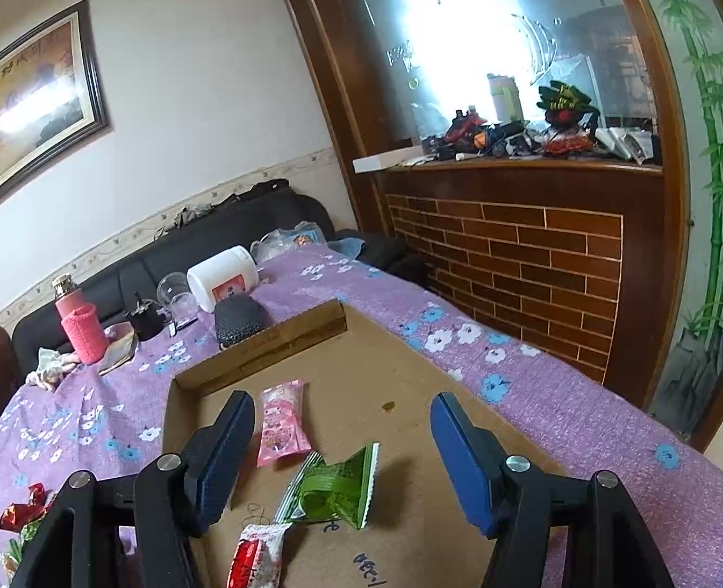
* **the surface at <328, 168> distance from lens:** 72in
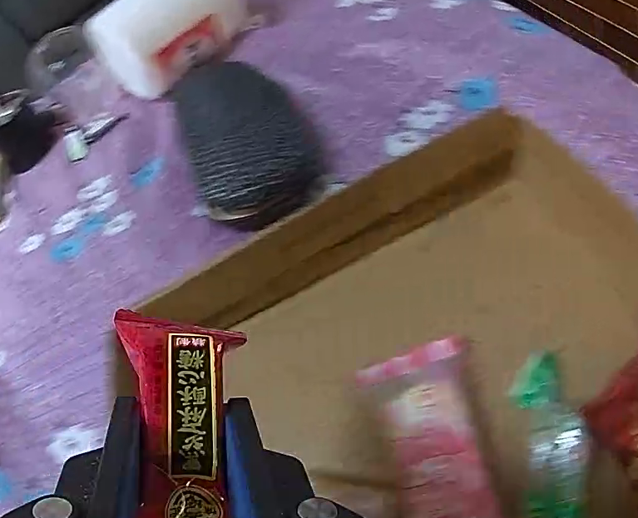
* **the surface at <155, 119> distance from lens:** 15in
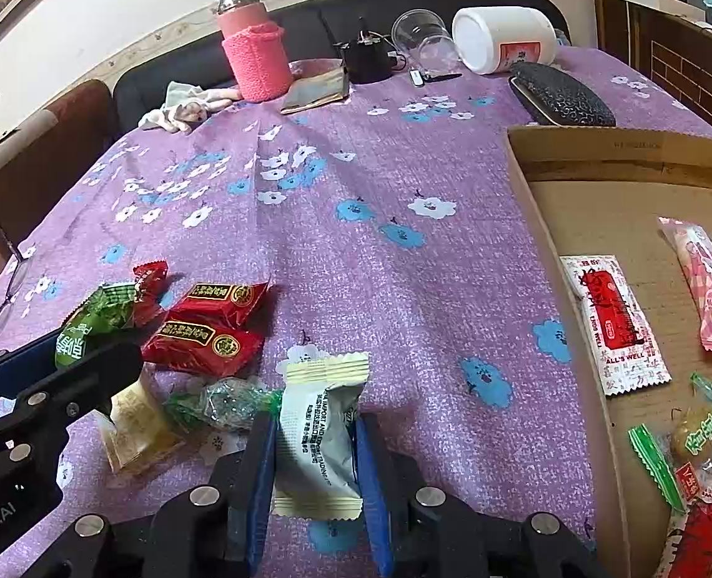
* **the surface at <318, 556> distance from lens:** 4in
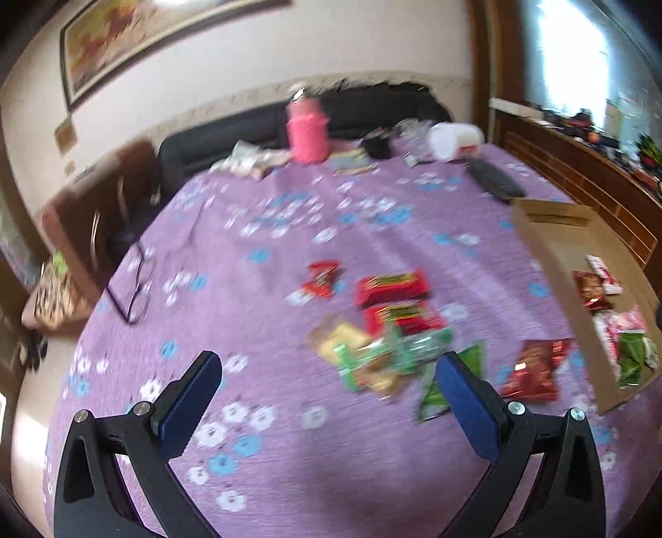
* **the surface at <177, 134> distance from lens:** 49in
